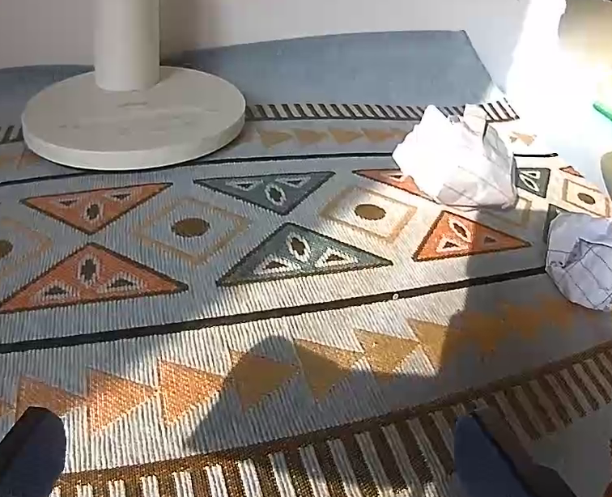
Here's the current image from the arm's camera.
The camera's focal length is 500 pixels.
[request] Please tell me the depth of point <124, 295> as seen from the camera. (Unit: inches) Number only.
[reply] 7.8
[request] Which is closer: point <315, 90>, point <329, 315>?
[reply] point <329, 315>
[request] What depth would a depth sensor at the camera report for point <66, 471> in inches? Number only.
[reply] 5.2
[request] Any idea how far point <151, 145> is from point <329, 315> in inches? Number only.
[reply] 5.7
[request] Which is farther away in this picture, point <283, 99> or point <151, 145>?
[reply] point <283, 99>
[request] How far is point <6, 455> from me, looking through this camera in inches? Number only.
[reply] 3.0
